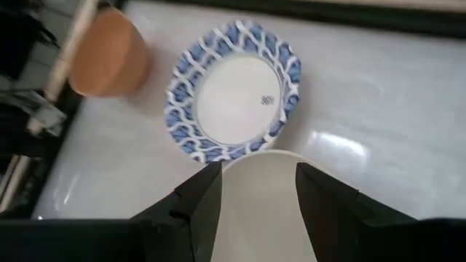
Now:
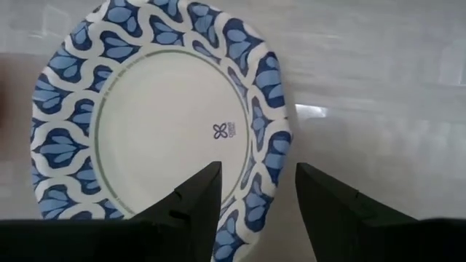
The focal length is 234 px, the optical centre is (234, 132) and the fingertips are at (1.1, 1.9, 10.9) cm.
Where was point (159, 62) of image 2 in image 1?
[242, 60]
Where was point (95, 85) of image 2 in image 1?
[206, 66]
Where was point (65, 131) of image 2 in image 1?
[185, 85]
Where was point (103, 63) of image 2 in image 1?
[214, 55]
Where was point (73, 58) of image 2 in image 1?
[202, 50]
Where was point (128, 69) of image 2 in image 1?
[225, 61]
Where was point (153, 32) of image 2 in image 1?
[244, 44]
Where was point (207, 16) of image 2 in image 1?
[273, 40]
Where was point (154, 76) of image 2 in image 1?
[238, 68]
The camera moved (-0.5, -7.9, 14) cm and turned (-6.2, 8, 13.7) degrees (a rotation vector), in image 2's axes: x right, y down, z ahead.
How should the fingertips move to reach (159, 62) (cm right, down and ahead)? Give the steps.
In image 1: (242, 60)
Lens distortion: small
Without the rotation = (242, 60) rotated by (6.2, -8, -13.7) degrees = (188, 35)
Parallax in x = 188 − 159 = 29 px
Pixels from centre = 188 − 234 = -46 px
Depth = (focal length × move right − pixels from centre × move ahead) ÷ parallax = (234 × (-0.5) − (-46) × 14) ÷ 29 = (-117 − (-644)) ÷ 29 = 527 ÷ 29 = 18.2 cm
Right of the camera = (x − centre x) × depth ÷ focal length = (159 − 234) × 18.2 ÷ 234 = -5.8 cm
Down from the camera = (y − centre y) × depth ÷ focal length = (62 − 132) × 18.2 ÷ 234 = -5.4 cm
From the fingertips = (right, down, depth) − fingertips = (-5.8, -5.4, 18.2) − (1.1, 1.9, 10.9) = (-6.9, -7.3, 7.3) cm
Between the fingers? no
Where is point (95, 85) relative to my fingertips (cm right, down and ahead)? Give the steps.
In image 1: (206, 66)
Lens distortion: small
Without the rotation = (206, 66) rotated by (6.2, -8, -13.7) degrees = (151, 49)
Parallax in x = 151 − 95 = 56 px
Pixels from centre = 151 − 234 = -83 px
Depth = (focal length × move right − pixels from centre × move ahead) ÷ parallax = (234 × (-0.5) − (-83) × 14) ÷ 56 = (-117 − (-1162)) ÷ 56 = 1045 ÷ 56 = 18.7 cm
Right of the camera ≈ -11.3 cm
Down from the camera ≈ -3.7 cm
From the fingertips = (right, down, depth) − fingertips = (-11.3, -3.7, 18.7) − (1.1, 1.9, 10.9) = (-12.4, -5.6, 7.8) cm
Between the fingers? no
